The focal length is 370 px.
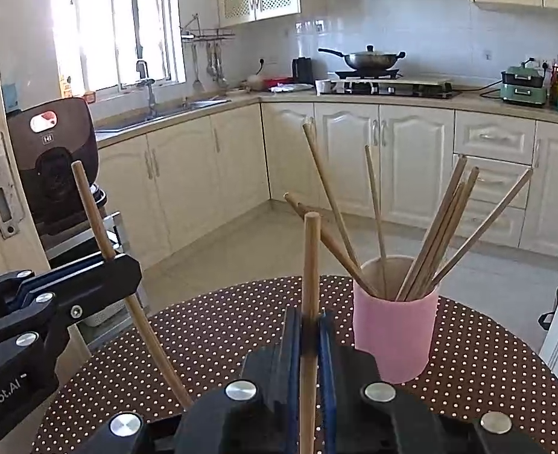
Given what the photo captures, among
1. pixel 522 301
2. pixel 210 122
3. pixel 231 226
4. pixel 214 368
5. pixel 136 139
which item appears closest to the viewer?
pixel 214 368

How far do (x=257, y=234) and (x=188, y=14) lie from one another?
5.270 feet

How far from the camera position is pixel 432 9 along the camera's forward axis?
1754 millimetres

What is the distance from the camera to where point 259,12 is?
7.302 ft

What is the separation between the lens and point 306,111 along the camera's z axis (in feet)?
6.723

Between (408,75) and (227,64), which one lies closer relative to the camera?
(408,75)

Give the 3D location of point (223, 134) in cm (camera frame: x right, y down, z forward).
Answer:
(-31.4, -51.6, 203.1)

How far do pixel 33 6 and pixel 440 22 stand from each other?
7.514 ft

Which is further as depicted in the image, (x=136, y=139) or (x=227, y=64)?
(x=227, y=64)

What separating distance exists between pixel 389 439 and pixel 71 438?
1.249ft

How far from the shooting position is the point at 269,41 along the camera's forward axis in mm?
2545

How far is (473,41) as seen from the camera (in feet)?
5.581

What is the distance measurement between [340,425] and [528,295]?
167.6 centimetres

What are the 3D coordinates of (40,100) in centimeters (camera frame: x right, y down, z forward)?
(-129.1, -66.9, 162.0)

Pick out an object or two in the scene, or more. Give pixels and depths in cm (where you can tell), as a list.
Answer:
- pink cup (396, 332): 30.4 cm
- round dotted table (501, 377): 30.7 cm
- rack (114, 232)

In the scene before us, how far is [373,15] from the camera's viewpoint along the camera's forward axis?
199.2 cm

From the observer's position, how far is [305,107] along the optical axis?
6.686 ft

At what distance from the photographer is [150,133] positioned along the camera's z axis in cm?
166.4
